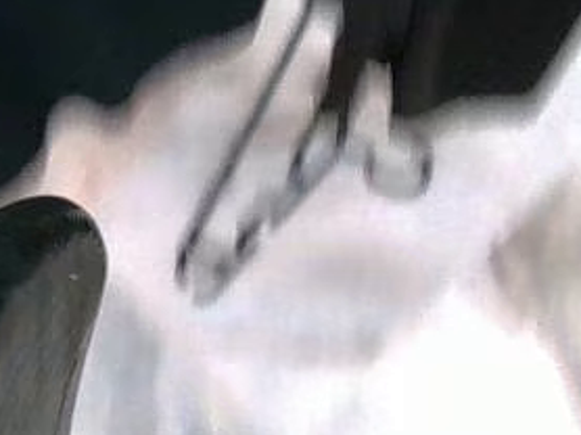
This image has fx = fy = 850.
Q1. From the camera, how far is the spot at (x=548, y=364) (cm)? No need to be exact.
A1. 72 centimetres

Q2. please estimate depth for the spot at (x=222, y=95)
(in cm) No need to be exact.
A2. 85 centimetres

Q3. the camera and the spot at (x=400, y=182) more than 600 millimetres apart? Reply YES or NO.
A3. YES

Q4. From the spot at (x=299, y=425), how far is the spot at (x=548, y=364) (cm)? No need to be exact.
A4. 22 centimetres

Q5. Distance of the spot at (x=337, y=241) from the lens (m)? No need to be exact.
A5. 0.77 metres

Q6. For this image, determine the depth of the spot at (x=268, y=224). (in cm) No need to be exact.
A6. 79 centimetres

